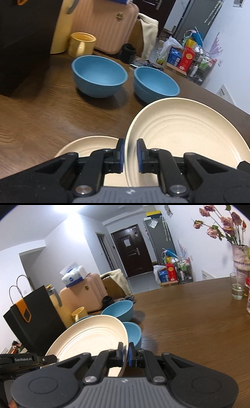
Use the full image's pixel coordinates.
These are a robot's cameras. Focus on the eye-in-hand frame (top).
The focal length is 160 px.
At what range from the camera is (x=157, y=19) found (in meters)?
4.421

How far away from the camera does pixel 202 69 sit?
1.967 m

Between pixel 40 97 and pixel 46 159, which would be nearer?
pixel 46 159

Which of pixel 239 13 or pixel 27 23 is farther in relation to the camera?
pixel 239 13

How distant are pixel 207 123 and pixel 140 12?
198.73 inches

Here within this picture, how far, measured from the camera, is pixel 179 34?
2.885 m

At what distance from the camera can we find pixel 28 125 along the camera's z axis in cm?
30.1

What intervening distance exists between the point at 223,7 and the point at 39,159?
129.53 inches

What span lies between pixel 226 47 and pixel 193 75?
63.9 centimetres

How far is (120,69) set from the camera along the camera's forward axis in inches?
18.44

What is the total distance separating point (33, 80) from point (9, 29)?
188 mm

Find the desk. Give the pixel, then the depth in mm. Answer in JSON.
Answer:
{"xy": [13, 118], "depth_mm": 297}

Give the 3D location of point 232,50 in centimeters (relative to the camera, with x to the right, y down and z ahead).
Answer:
(130.2, -62.4, 158.8)

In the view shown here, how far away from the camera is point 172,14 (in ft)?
13.933

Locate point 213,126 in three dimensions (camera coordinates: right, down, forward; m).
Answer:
(0.133, 0.038, 0.217)

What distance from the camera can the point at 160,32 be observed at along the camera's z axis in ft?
15.012

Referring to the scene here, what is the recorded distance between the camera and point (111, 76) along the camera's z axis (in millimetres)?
483

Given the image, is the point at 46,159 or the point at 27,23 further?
the point at 27,23
